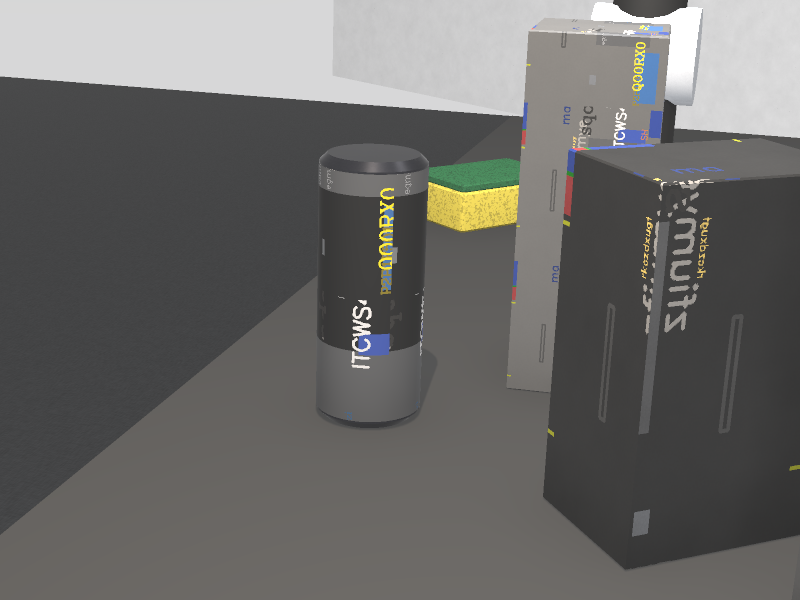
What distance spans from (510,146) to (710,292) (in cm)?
87.8

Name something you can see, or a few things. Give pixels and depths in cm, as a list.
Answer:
- box (678,349): 47.9 cm

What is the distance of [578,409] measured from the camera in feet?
1.721

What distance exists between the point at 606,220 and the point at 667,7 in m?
0.400

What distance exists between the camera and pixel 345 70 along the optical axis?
6167 millimetres

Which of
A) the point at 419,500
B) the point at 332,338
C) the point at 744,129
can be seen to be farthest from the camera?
the point at 744,129

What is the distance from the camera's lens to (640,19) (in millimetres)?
843

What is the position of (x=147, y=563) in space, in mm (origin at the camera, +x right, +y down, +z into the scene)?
(-99, 103, 497)

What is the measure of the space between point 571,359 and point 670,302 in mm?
67

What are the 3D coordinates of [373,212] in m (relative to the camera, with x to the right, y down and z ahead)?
(-0.012, -0.041, 0.590)

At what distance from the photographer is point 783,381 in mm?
505

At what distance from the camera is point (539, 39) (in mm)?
625

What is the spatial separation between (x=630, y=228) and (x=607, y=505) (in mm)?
115

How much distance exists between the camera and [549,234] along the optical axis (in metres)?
0.653

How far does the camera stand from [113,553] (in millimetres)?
503

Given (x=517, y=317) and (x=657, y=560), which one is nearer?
(x=657, y=560)

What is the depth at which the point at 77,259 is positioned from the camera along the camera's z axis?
308.7 cm

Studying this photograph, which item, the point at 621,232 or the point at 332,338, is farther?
the point at 332,338
